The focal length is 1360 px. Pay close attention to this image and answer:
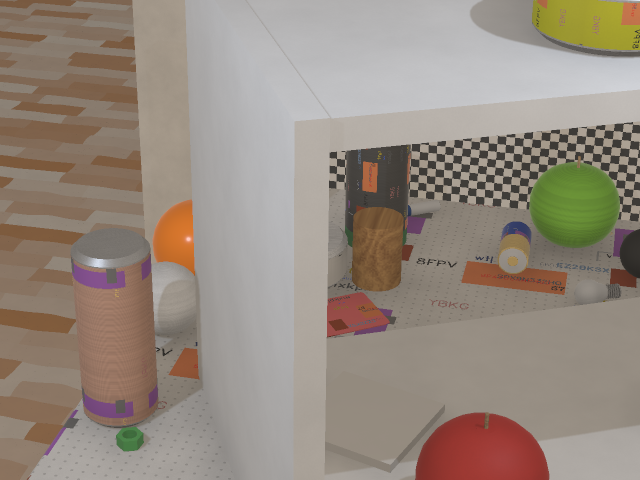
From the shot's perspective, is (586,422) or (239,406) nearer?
(239,406)

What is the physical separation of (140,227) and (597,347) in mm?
2148

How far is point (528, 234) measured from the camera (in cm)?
117.6

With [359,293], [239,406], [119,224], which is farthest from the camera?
[119,224]

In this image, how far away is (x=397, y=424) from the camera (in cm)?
91.9

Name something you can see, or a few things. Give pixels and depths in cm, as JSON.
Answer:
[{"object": "nut", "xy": [129, 439], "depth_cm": 92.5}, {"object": "cylinder", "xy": [377, 248], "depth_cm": 110.8}]

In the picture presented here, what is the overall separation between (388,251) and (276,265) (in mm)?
425

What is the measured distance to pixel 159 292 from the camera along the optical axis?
1.028 metres

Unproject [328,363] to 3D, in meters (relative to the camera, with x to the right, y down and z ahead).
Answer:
(0.006, 0.091, 0.997)

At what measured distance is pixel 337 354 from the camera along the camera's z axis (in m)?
1.008

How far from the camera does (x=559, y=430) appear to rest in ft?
3.037

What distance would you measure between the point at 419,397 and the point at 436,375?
0.136ft

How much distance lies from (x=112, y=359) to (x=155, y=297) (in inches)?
4.52

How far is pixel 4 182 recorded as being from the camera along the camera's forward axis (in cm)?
327.9

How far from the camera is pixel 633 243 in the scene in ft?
3.711

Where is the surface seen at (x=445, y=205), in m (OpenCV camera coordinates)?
(0.117, -0.032, 1.272)

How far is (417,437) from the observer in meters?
0.909

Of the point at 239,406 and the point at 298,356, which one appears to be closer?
the point at 298,356
